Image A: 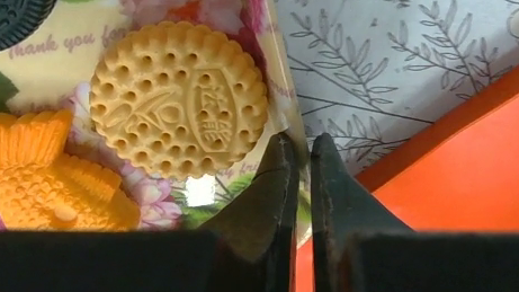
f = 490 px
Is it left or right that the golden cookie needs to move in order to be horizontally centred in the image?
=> right
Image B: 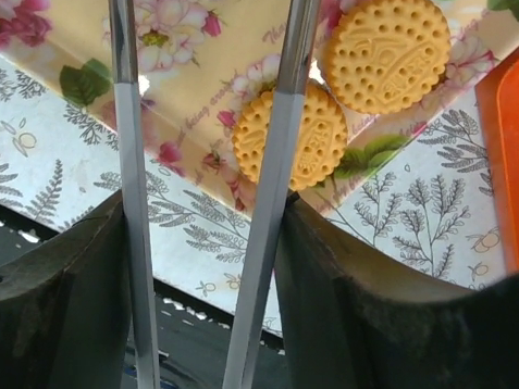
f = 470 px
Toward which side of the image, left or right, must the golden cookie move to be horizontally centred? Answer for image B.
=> left
